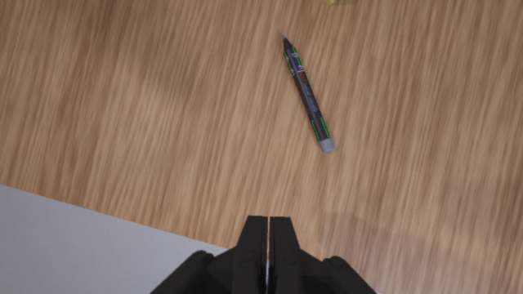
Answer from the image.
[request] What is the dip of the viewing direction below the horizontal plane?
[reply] 84 degrees
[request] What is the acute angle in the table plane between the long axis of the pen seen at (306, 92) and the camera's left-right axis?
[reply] 69 degrees
